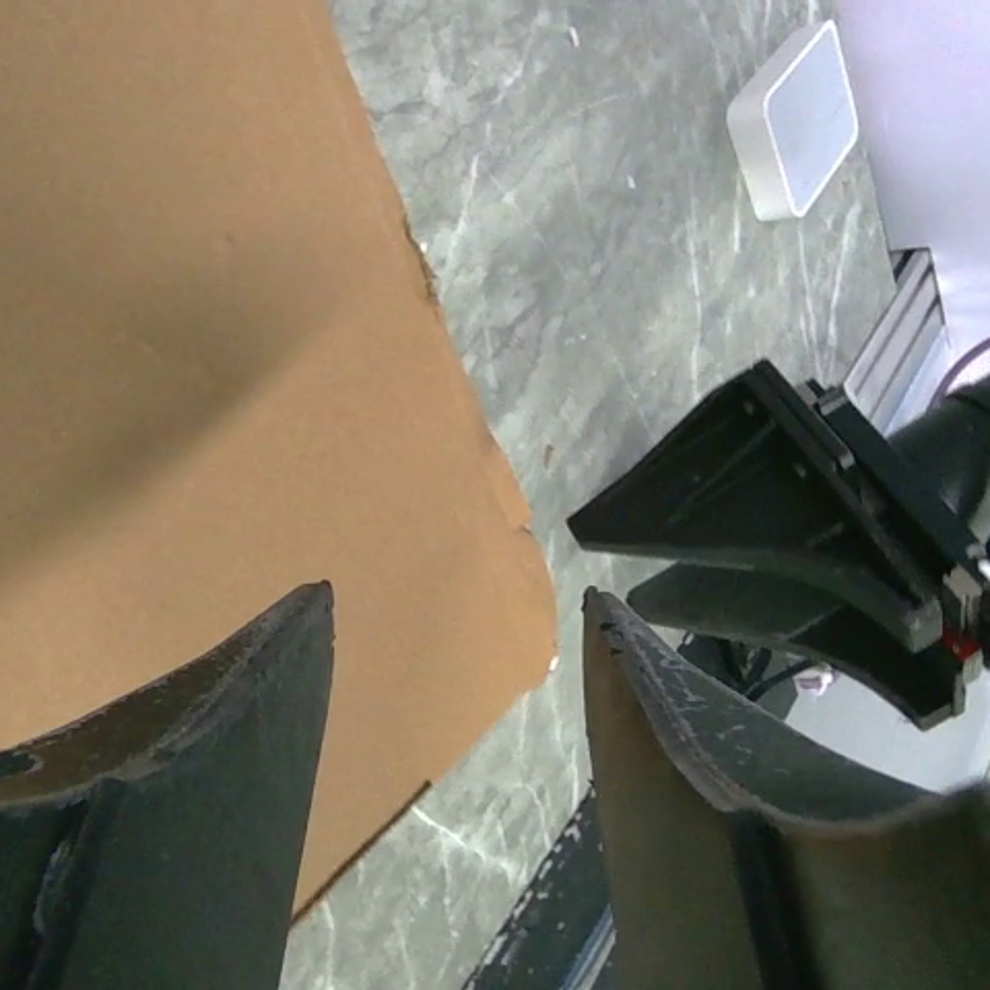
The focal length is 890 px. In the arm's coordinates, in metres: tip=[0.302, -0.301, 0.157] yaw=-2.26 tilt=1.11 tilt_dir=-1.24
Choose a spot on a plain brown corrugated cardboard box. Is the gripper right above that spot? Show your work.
Plain brown corrugated cardboard box: at (48, 401)
Going straight down, the gripper lands at: (228, 570)
Gap right in the image: about -0.039 m
Gap up in the image: about 0.035 m
Image right, in the arm's axes = (cos(yaw), sin(yaw)) = (cos(-2.26), sin(-2.26)) = (-0.636, -0.772)
Image up, in the arm's axes = (-sin(yaw), cos(yaw)) = (0.772, -0.636)
Move = gap right * image right + gap up * image up = -0.039 * (-0.636, -0.772) + 0.035 * (0.772, -0.636) = (0.052, 0.008) m
Target = tip + move = (0.302, -0.301) + (0.052, 0.008) = (0.354, -0.293) m
Distance to move = sqrt(0.052^2 + 0.008^2) = 0.053 m
Lined up (within 0.02 m)? 0.053 >= 0.02, so no
